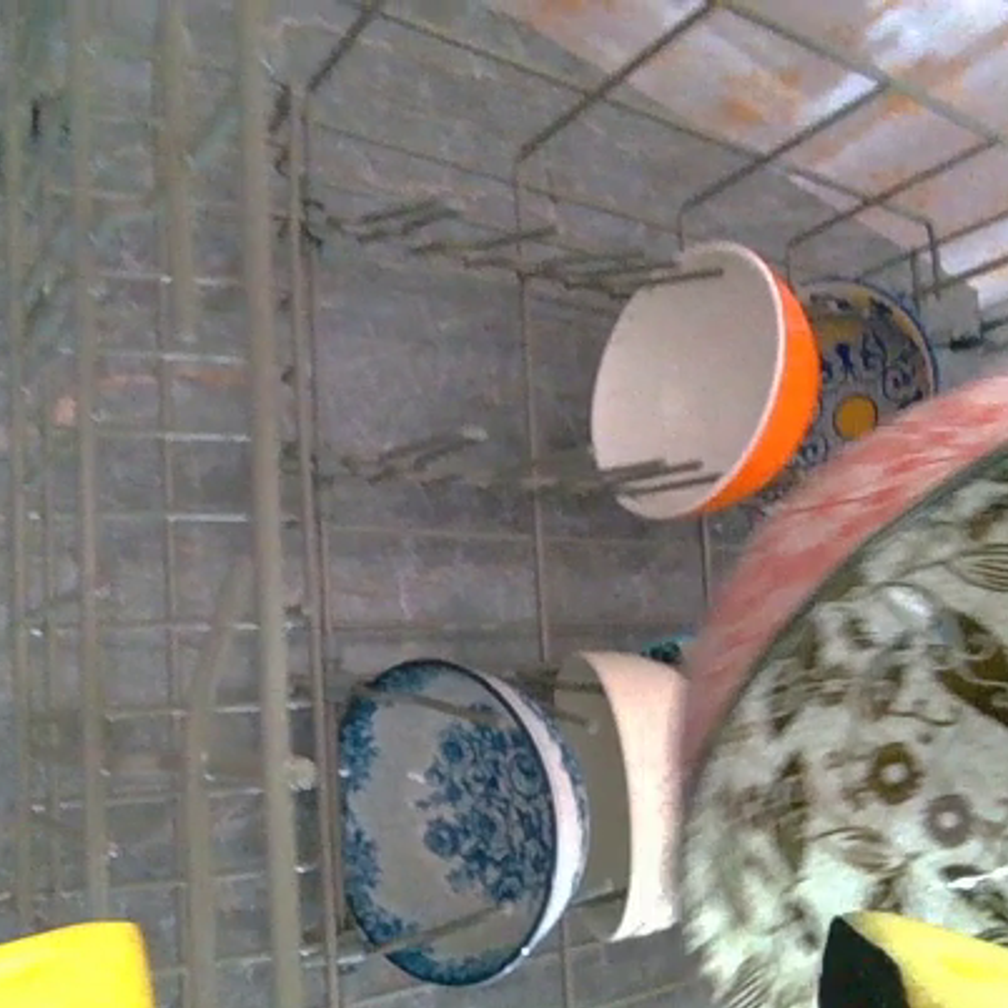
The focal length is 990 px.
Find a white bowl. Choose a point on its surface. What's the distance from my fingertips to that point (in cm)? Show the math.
Where the fingertips would meet: pixel (481, 969), depth ≈ 9.4 cm
White bowl: pixel (623, 695), depth ≈ 36.3 cm
Ahead = object depth - fingertip depth = 36.3 - 9.4 = 26.9 cm
Right of the fingertips ≈ 5.5 cm
Down from the fingertips ≈ -0.1 cm
Total distance = sqrt(ahead^2 + right^2 + down^2) = sqrt(26.9^2 + 5.5^2 + (-0.1)^2) = 27.5 cm
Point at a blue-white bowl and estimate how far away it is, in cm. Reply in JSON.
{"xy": [462, 808], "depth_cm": 40.1}
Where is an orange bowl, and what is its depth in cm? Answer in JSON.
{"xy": [708, 389], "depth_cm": 43.4}
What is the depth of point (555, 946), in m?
0.471
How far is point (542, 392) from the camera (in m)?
0.510
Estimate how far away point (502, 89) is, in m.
0.519
